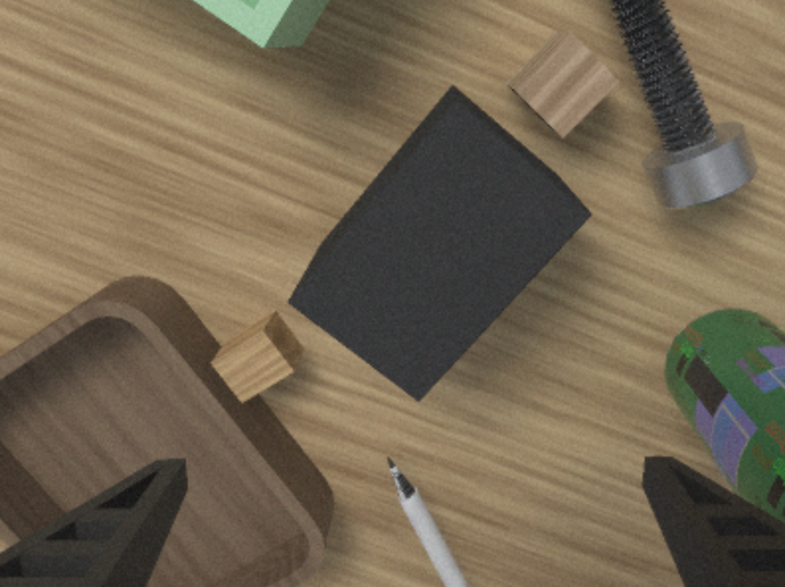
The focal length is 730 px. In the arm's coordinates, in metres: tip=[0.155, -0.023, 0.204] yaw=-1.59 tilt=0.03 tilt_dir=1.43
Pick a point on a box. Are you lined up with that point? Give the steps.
Box: pixel (437, 246)
Spot straight below the gripper: (426, 263)
Offset right in the picture ~ 0.004 m
Offset up in the picture ~ 0.006 m
Picture right, in the arm's axes = (cos(yaw), sin(yaw)) = (cos(-1.59), sin(-1.59)) = (-0.019, -1.000)
Picture up, in the arm's axes = (-sin(yaw), cos(yaw)) = (1.000, -0.019)
Move = offset right * picture right + offset up * picture up = 0.004 * (-0.019, -1.000) + 0.006 * (1.000, -0.019) = (0.006, -0.004) m
New position = tip + move = (0.155, -0.023) + (0.006, -0.004) = (0.161, -0.027) m
Length of the move = sqrt(0.006**2 + (-0.004)**2) = 0.007 m
Lined up (within 0.02 m)? 0.007 < 0.02, so yes
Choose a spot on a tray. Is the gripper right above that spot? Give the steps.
Tray: pixel (125, 423)
Spot straight below the gripper: (426, 263)
Offset right in the picture ~ -0.134 m
Offset up in the picture ~ -0.097 m
Picture right, in the arm's axes = (cos(yaw), sin(yaw)) = (cos(-1.59), sin(-1.59)) = (-0.019, -1.000)
Picture up, in the arm's axes = (-sin(yaw), cos(yaw)) = (1.000, -0.019)
Move = offset right * picture right + offset up * picture up = -0.134 * (-0.019, -1.000) + (-0.097) * (1.000, -0.019) = (-0.094, 0.136) m
New position = tip + move = (0.155, -0.023) + (-0.094, 0.136) = (0.061, 0.113) m
Length of the move = sqrt((-0.094)**2 + 0.136**2) = 0.165 m
Lined up (within 0.02 m)? 0.165 >= 0.02, so no
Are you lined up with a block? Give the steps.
Block: pixel (562, 82)
Spot straight below the gripper: (426, 263)
Offset right in the picture ~ 0.046 m
Offset up in the picture ~ 0.055 m
Picture right, in the arm's axes = (cos(yaw), sin(yaw)) = (cos(-1.59), sin(-1.59)) = (-0.019, -1.000)
Picture up, in the arm's axes = (-sin(yaw), cos(yaw)) = (1.000, -0.019)
Move = offset right * picture right + offset up * picture up = 0.046 * (-0.019, -1.000) + 0.055 * (1.000, -0.019) = (0.054, -0.047) m
New position = tip + move = (0.155, -0.023) + (0.054, -0.047) = (0.209, -0.070) m
Length of the move = sqrt(0.054**2 + (-0.047)**2) = 0.072 m
Lined up (within 0.02 m)? 0.072 >= 0.02, so no
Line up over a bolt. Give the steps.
Bolt: pixel (667, 80)
Spot straight below the gripper: (426, 263)
Offset right in the picture ~ 0.085 m
Offset up in the picture ~ 0.055 m
Picture right, in the arm's axes = (cos(yaw), sin(yaw)) = (cos(-1.59), sin(-1.59)) = (-0.019, -1.000)
Picture up, in the arm's axes = (-sin(yaw), cos(yaw)) = (1.000, -0.019)
Move = offset right * picture right + offset up * picture up = 0.085 * (-0.019, -1.000) + 0.055 * (1.000, -0.019) = (0.053, -0.086) m
New position = tip + move = (0.155, -0.023) + (0.053, -0.086) = (0.208, -0.109) m
Length of the move = sqrt(0.053**2 + (-0.086)**2) = 0.101 m
Lined up before the move (within 0.02 m)? 0.101 >= 0.02, so no
